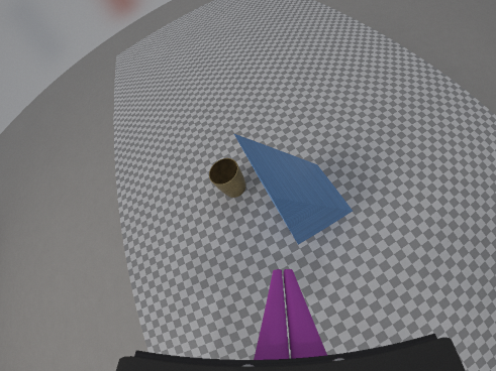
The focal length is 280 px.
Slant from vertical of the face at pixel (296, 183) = 32°
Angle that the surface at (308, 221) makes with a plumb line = 0°
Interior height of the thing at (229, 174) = 4.2 centimeters
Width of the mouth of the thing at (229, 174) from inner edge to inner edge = 4.2 centimeters
